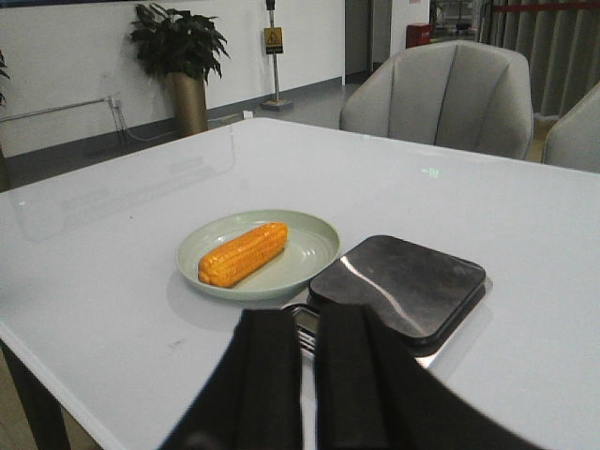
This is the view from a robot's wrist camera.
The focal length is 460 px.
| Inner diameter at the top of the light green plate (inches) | 7.6 inches |
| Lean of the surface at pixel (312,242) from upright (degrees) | 80° |
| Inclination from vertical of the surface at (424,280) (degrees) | 90° |
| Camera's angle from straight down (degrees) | 63° |
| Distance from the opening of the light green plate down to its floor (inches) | 0.8 inches |
